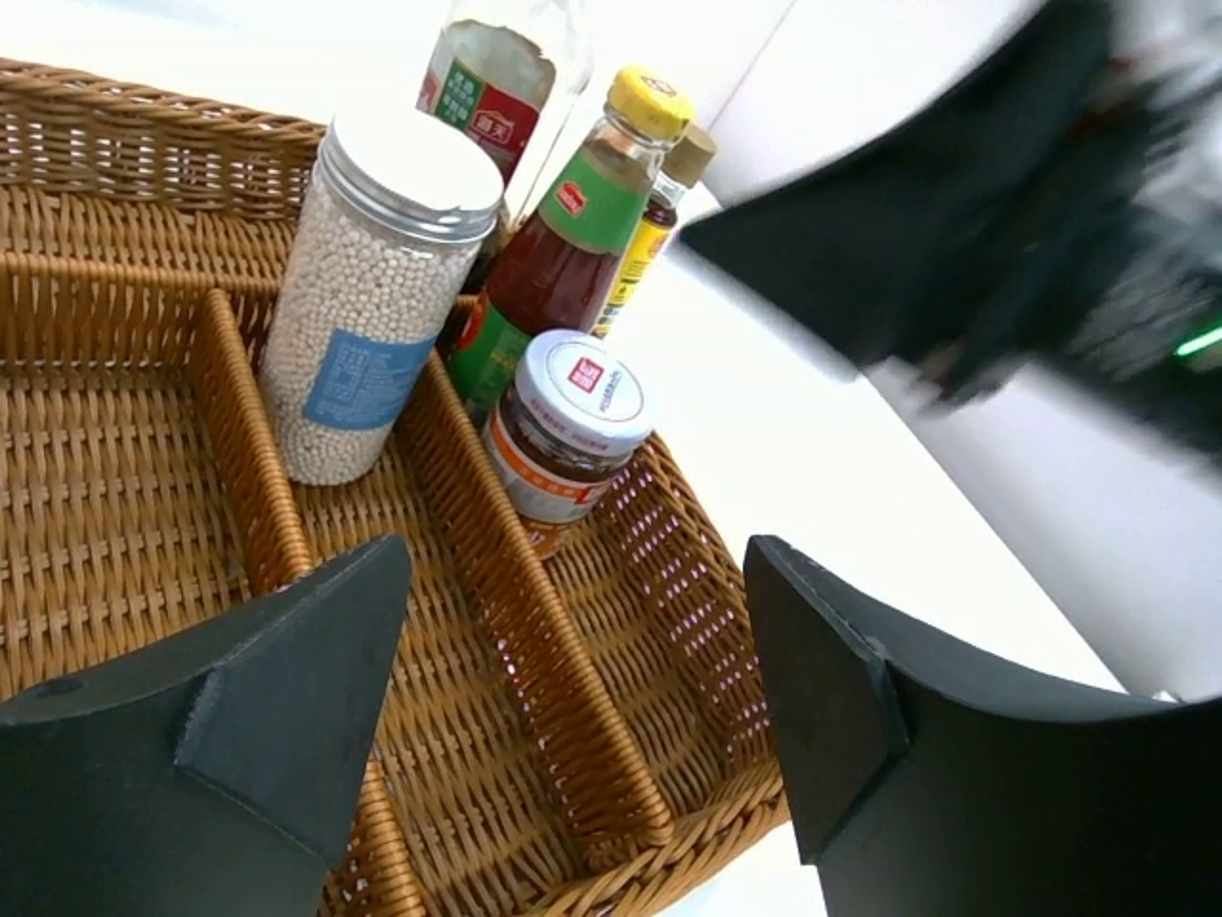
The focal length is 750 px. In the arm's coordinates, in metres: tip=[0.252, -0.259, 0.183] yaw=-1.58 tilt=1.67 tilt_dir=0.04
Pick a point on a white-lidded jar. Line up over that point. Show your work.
White-lidded jar: pixel (562, 421)
Going straight down, the gripper lands at: (344, 820)
Error right in the image ≈ 0.028 m
Error up in the image ≈ 0.123 m
Image right, in the arm's axes = (cos(yaw), sin(yaw)) = (cos(-1.58), sin(-1.58)) = (-0.009, -1.000)
Image up, in the arm's axes = (-sin(yaw), cos(yaw)) = (1.000, -0.009)
Move = error right * image right + error up * image up = 0.028 * (-0.009, -1.000) + 0.123 * (1.000, -0.009) = (0.123, -0.029) m
Goal = tip + move = (0.252, -0.259) + (0.123, -0.029) = (0.375, -0.288) m
Length of the move = sqrt(0.123^2 + (-0.029)^2) = 0.126 m
Lined up already (within 0.02 m)? 0.126 >= 0.02, so no
